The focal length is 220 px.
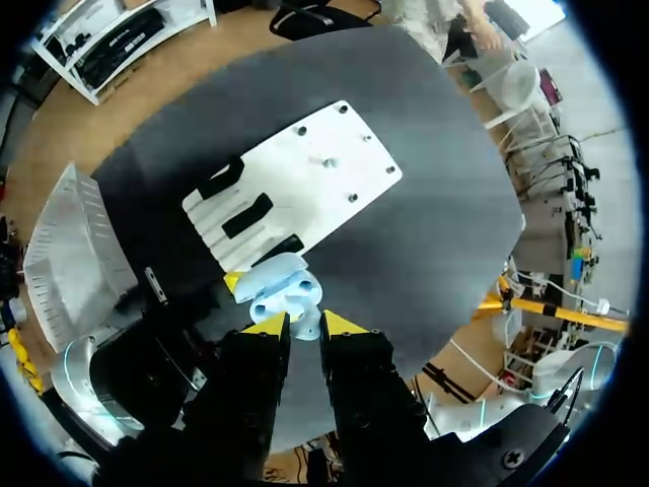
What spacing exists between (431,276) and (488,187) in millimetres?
275

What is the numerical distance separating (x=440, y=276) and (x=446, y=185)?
0.169 meters

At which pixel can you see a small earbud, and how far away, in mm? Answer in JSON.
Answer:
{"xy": [305, 325], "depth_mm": 113}

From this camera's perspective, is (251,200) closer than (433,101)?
Yes

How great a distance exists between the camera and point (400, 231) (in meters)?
0.316

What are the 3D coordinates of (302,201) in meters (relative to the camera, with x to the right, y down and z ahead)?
(-0.013, -0.047, 0.285)

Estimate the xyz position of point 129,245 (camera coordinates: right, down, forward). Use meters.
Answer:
(-0.287, 0.013, 0.245)

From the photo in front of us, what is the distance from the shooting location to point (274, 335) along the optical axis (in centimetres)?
8.9

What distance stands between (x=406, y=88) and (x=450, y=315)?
1.516 ft

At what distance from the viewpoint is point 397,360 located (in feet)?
1.038

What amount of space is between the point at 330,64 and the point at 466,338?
2034 millimetres

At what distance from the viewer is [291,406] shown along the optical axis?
0.282 metres

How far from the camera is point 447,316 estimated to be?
0.336 meters

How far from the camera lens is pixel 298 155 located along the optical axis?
0.285 m

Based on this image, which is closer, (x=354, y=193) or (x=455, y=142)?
(x=354, y=193)

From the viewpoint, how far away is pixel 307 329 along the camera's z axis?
0.111 meters

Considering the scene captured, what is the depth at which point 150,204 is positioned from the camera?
253mm

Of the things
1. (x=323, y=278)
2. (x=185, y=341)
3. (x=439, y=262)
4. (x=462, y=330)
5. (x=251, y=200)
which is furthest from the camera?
(x=462, y=330)
